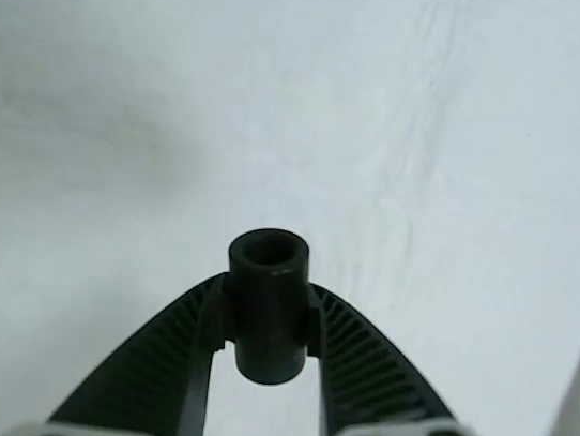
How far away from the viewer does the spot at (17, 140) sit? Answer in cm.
17.8 centimetres
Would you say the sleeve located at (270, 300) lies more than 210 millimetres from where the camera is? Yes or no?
no
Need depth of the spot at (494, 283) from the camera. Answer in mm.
207 millimetres
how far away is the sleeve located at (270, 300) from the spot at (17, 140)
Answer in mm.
124 millimetres
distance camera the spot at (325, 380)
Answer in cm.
9.3 centimetres
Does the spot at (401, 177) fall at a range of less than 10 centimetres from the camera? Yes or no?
no
